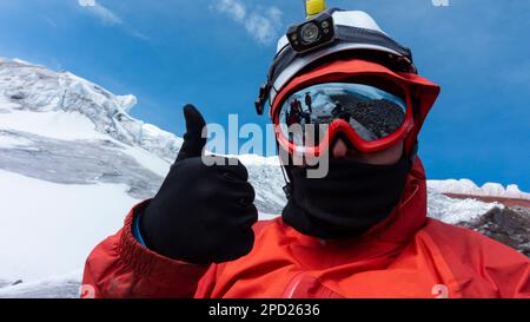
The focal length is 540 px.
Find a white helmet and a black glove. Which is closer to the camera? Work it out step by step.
White helmet: pixel (337, 43), depth ≈ 72.4 cm
Black glove: pixel (200, 205), depth ≈ 57.2 cm
Depths: 57.2 < 72.4
Answer: black glove
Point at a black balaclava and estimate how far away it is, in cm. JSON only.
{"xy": [344, 197], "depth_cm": 67.3}
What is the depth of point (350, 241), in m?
0.683
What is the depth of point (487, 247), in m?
0.653
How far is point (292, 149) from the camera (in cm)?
71.7
